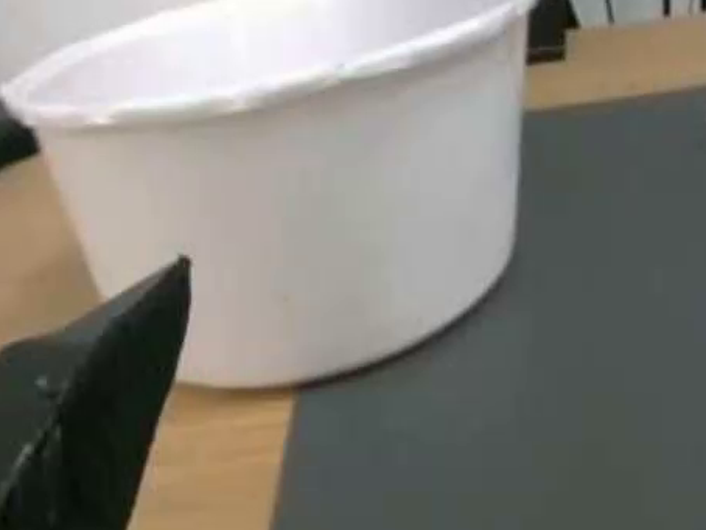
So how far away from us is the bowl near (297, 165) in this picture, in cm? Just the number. 24.7
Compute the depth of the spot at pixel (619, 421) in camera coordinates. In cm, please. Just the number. 23.6
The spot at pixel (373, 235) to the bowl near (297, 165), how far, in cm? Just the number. 3.5
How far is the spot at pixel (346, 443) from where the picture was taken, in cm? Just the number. 25.2
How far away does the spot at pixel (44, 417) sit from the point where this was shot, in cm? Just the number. 8.7
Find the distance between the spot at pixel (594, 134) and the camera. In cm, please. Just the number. 46.9
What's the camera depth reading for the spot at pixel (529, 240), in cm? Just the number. 36.0
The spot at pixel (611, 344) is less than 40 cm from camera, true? Yes
